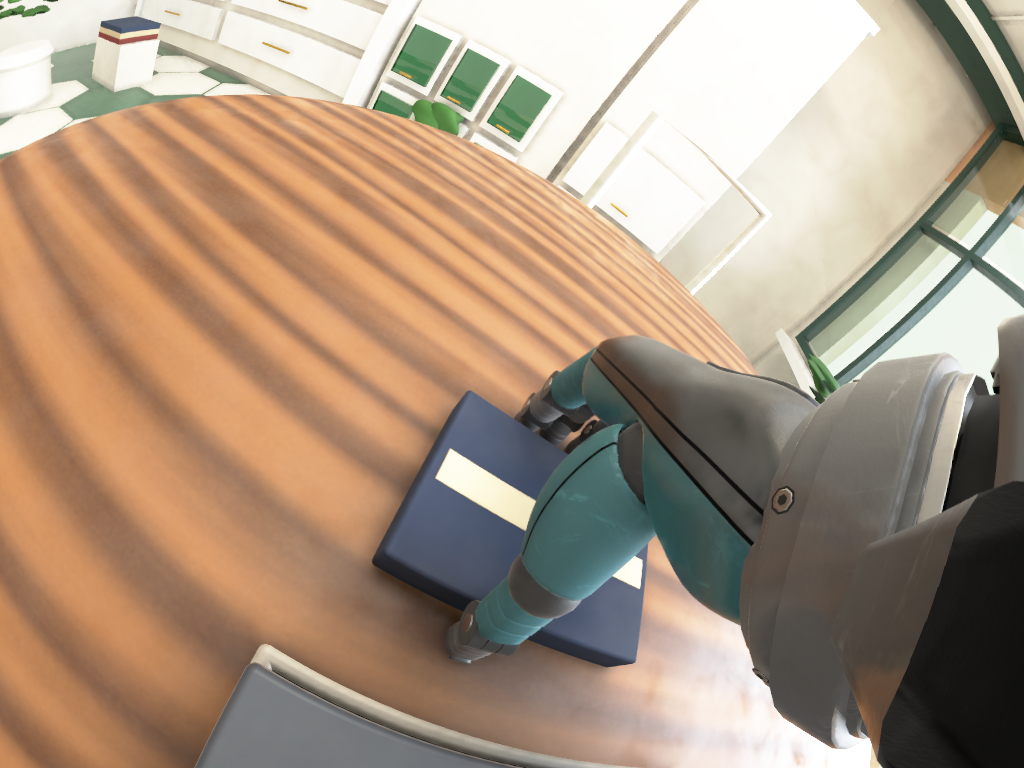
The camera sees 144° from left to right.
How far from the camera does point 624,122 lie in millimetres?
1537

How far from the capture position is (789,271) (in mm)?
2528

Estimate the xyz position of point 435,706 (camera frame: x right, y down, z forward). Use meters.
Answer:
(-0.027, 0.114, 0.111)

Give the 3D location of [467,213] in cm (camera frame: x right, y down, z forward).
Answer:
(-4.0, -15.4, 34.3)

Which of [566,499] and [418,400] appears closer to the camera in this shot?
[566,499]

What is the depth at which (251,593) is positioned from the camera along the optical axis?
10.3cm

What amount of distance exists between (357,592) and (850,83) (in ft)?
11.409

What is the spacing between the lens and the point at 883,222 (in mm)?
1992

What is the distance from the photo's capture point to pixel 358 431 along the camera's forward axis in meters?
0.164

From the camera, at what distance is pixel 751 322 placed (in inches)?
113.33

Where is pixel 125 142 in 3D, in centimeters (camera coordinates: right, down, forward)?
(-28.9, -18.0, 16.4)

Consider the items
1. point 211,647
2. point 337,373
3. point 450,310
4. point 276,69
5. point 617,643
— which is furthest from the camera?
point 276,69

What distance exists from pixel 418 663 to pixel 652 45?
6.968 ft

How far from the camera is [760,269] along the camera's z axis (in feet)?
8.546

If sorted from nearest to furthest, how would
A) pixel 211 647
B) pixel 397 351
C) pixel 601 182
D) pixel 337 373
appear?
pixel 211 647 < pixel 337 373 < pixel 397 351 < pixel 601 182

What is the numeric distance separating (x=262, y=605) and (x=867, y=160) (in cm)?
355.0

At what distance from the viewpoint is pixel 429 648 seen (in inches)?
4.90

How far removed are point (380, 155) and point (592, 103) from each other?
1.667 metres

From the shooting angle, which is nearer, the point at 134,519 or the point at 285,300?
the point at 134,519

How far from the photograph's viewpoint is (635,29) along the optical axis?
124.2 cm

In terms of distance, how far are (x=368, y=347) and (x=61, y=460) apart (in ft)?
0.505

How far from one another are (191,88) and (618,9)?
242.3cm

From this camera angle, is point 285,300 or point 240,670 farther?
point 285,300
